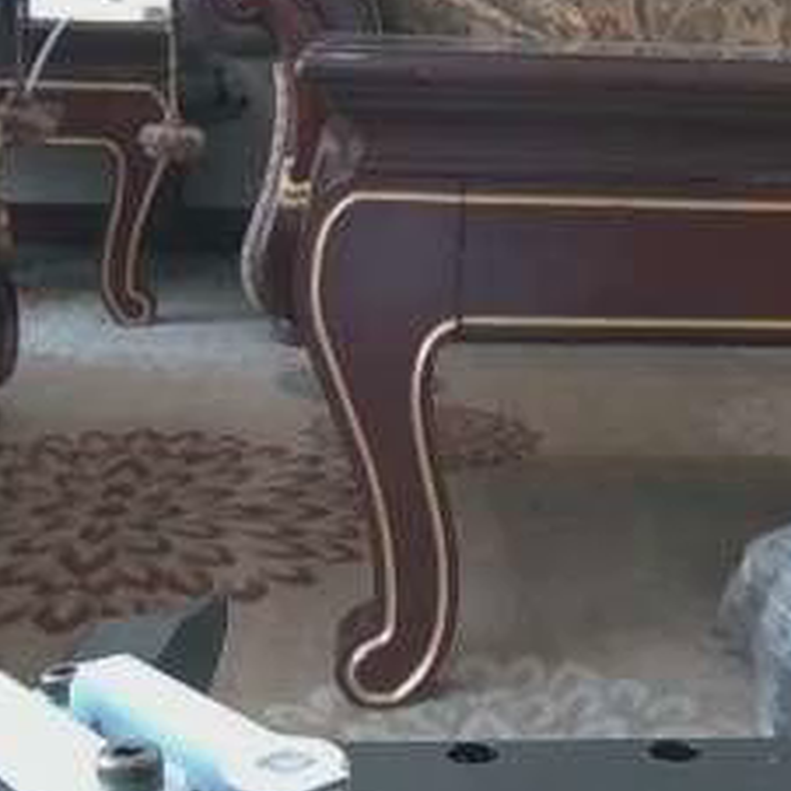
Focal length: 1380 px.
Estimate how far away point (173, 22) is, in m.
2.17
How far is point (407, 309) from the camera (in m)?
1.03
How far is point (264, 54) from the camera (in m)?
2.19
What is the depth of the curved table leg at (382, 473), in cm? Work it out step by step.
Physical size ≈ 40.6 cm
Edges: (374, 196), (390, 704)
Size in the image = sqrt((390 - 374)^2 + (704 - 196)^2) = 508 px
Distance from the camera = focal length * physical size / size in the image = 1380 * 40.6 / 508 = 110.3 cm
